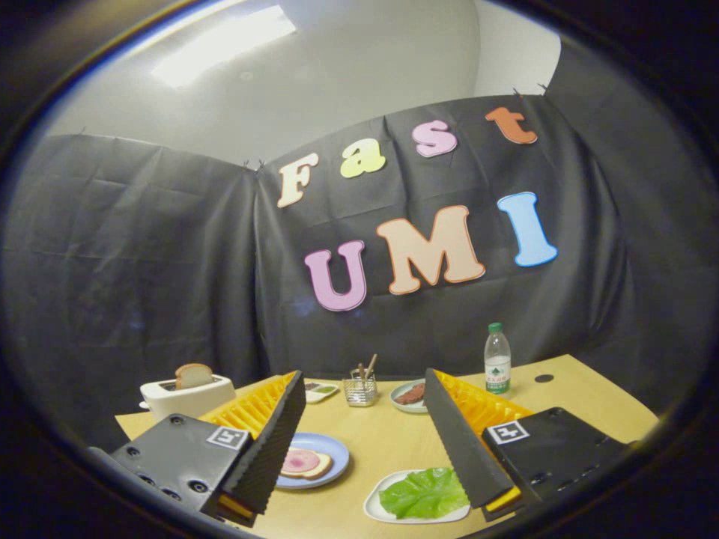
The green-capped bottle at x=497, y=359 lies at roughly 45.7cm from the camera.
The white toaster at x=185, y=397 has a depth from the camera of 31.6cm.
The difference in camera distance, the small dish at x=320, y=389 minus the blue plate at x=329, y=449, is 37.9cm.
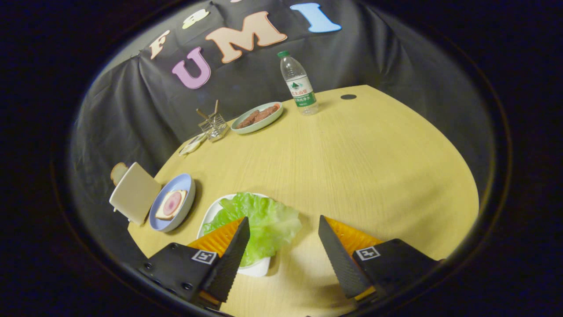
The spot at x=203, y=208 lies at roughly 26.9cm from the camera.
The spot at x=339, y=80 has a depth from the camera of 54.0cm.
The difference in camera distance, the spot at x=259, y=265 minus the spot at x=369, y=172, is -5.6cm.
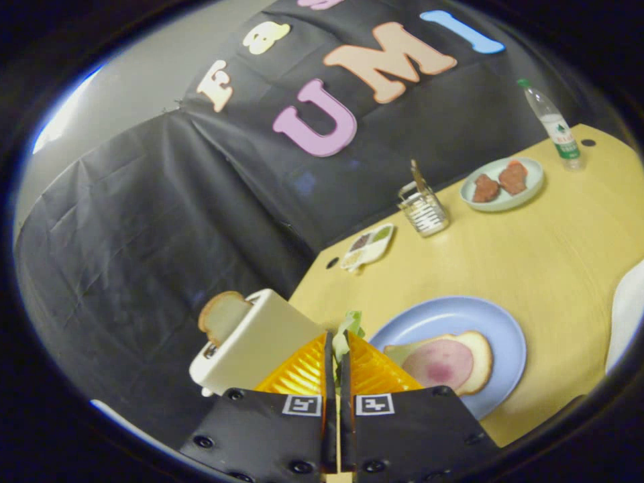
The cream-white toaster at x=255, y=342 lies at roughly 24.9cm from the camera.
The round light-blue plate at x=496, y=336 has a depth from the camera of 15.0cm.
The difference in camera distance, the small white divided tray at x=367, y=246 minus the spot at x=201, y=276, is -18.9cm.
